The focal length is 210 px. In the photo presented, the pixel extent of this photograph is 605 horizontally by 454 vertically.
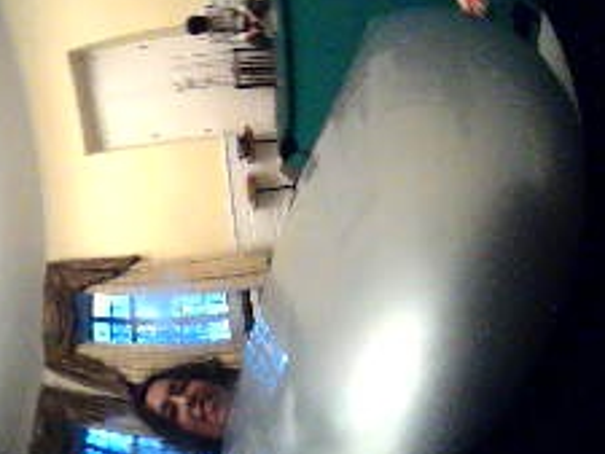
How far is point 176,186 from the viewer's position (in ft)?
7.083

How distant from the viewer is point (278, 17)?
0.542m

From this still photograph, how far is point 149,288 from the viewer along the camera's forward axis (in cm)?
191.9

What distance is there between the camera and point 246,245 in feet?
8.766

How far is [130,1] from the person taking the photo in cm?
82.5

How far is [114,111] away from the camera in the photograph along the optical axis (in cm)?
165.4

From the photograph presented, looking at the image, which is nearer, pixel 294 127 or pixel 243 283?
pixel 294 127

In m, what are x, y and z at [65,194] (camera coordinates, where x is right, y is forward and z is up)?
(-2.974, 1.509, 0.236)

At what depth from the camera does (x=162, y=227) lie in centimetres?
218.7

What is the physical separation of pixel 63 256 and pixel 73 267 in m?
0.439

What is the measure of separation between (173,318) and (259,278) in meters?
1.612

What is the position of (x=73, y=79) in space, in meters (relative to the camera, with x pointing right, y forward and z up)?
(-2.631, 1.012, 1.712)

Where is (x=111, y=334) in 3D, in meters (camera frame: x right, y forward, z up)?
(-2.689, 2.214, -1.930)

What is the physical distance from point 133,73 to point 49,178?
6.317 ft

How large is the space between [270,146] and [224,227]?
119.8 centimetres

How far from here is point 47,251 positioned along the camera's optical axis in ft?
4.898

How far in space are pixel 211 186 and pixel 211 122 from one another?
0.901 m

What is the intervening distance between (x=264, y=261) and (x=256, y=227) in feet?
1.593

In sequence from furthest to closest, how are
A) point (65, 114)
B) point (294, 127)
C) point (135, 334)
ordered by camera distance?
point (135, 334) > point (65, 114) > point (294, 127)

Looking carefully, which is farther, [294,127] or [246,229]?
[246,229]

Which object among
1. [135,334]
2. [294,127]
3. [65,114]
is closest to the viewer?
[294,127]

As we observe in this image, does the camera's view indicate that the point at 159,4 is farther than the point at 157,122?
No

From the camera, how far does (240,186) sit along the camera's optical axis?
8.197 ft
